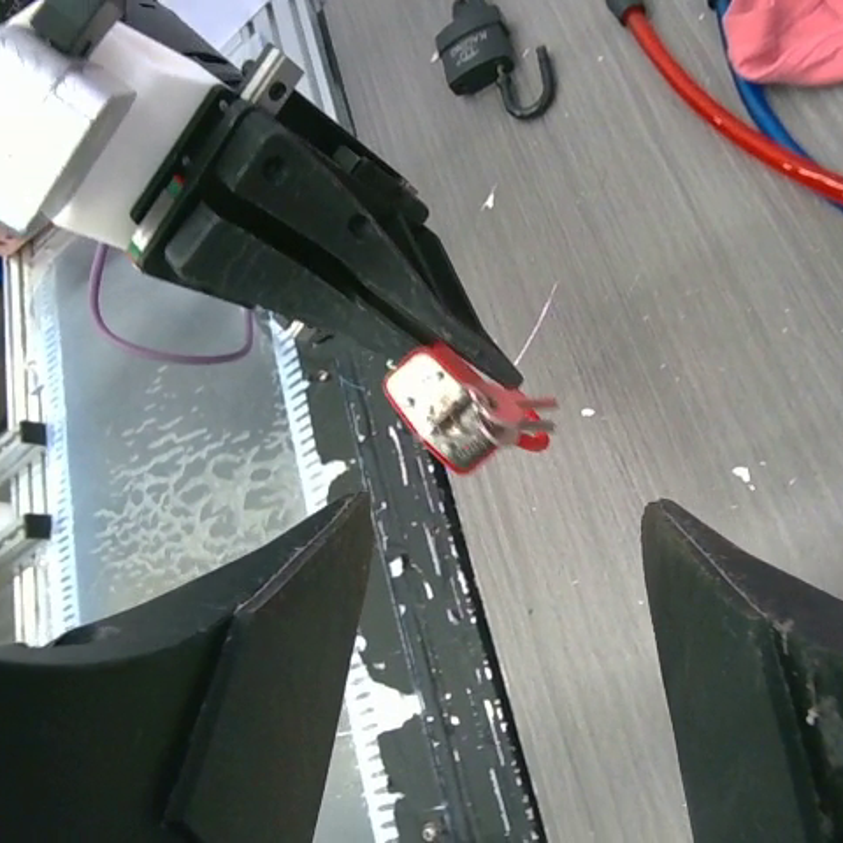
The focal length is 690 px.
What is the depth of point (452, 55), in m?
0.532
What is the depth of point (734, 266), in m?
0.417
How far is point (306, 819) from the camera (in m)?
0.107
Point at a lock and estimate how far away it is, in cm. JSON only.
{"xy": [476, 48], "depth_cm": 52.1}
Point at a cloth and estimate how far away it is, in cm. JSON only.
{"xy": [792, 43], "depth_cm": 40.8}
